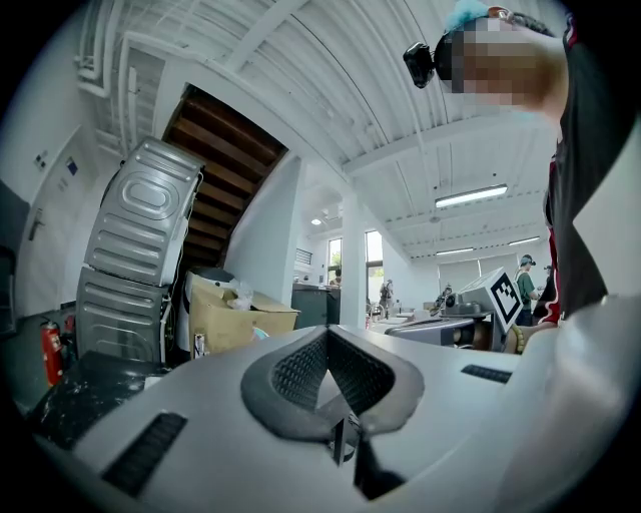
<question>Work out how far the point at (258, 334) is from the camera's viewpoint.</question>
<answer>0.61 m.</answer>
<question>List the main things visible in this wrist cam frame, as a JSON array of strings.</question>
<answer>["gripper jaws", "fire extinguisher", "cardboard box", "stacked grey metal appliances", "wooden stairs", "door", "black and white marker cube", "person in dark top", "ceiling lights"]</answer>
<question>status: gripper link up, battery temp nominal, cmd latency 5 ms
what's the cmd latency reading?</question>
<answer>The command latency is 5 ms.</answer>
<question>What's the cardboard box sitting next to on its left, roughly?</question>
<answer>The stacked metal appliances</answer>
<question>I'd like to know the distance between point (346, 201) and the point at (258, 334).</question>
<answer>2.05 m.</answer>
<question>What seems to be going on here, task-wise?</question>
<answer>Someone working with a gripper device in a workshop</answer>
